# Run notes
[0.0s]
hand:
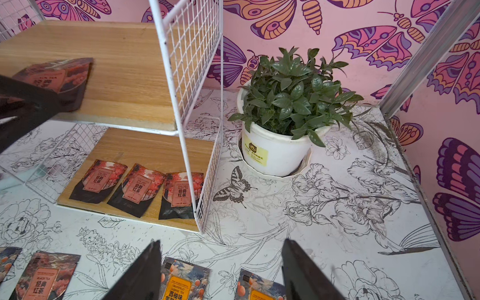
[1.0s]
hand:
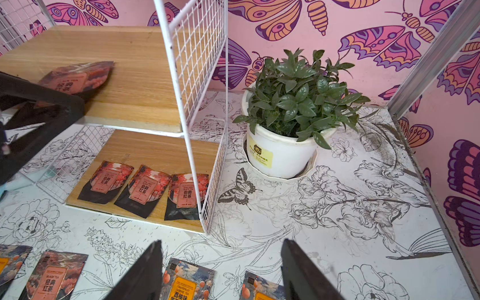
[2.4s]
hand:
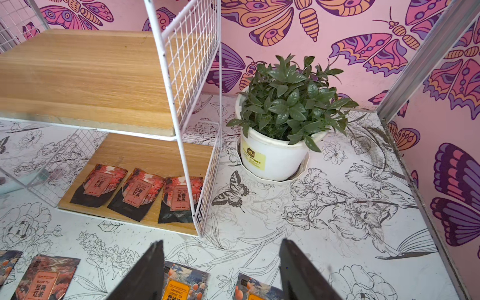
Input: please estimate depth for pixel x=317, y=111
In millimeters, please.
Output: From the lens, pixel x=317, y=111 is about 286 millimeters away.
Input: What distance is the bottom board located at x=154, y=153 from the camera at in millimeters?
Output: The camera is separated from the bottom board located at x=154, y=153 by 439 millimeters.
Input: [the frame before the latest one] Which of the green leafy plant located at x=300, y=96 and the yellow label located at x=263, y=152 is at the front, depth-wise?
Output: Between the green leafy plant located at x=300, y=96 and the yellow label located at x=263, y=152, the lens is nearest to the green leafy plant.
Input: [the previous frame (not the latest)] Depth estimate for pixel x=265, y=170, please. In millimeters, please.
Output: Pixel x=265, y=170 appears at a camera distance of 396 millimeters.
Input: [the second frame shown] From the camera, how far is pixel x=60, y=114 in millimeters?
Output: The distance from the camera to pixel x=60, y=114 is 147 millimeters.
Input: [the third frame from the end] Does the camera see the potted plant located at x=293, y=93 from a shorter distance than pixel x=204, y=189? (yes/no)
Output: Yes.
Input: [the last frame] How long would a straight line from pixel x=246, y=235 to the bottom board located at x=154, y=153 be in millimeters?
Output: Measured in 3D, the distance from pixel x=246, y=235 to the bottom board located at x=154, y=153 is 266 millimeters.
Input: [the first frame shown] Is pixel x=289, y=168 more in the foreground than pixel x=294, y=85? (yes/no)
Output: No.
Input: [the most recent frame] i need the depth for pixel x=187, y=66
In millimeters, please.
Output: The estimated depth of pixel x=187, y=66 from the camera is 182 millimeters.
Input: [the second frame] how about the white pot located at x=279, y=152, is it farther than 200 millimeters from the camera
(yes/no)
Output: Yes.
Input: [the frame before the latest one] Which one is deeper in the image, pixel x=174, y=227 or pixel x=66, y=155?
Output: Out of pixel x=66, y=155 and pixel x=174, y=227, the one further from the camera is pixel x=66, y=155.
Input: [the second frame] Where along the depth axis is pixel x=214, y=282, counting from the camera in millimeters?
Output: Pixel x=214, y=282 lies at roughly 311 millimeters from the camera.
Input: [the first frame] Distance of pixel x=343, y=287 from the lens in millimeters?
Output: From the lens, pixel x=343, y=287 is about 322 millimeters away.
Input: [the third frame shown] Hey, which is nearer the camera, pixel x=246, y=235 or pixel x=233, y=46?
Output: Depth-wise, of pixel x=246, y=235 and pixel x=233, y=46, the nearer is pixel x=246, y=235.
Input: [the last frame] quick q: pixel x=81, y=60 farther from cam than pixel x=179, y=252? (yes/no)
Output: No.
